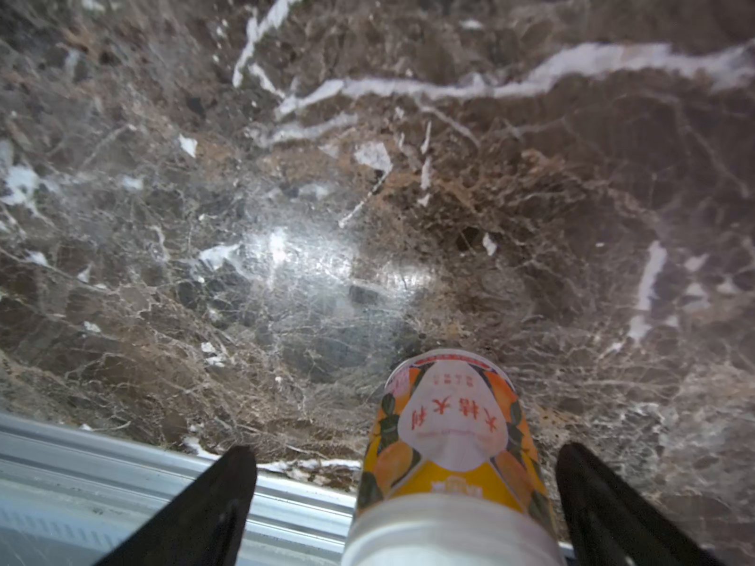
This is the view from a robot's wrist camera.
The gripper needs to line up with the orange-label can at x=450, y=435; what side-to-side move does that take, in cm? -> 1.5 cm right.
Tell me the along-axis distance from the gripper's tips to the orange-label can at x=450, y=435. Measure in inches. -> Roughly 0.3 in.
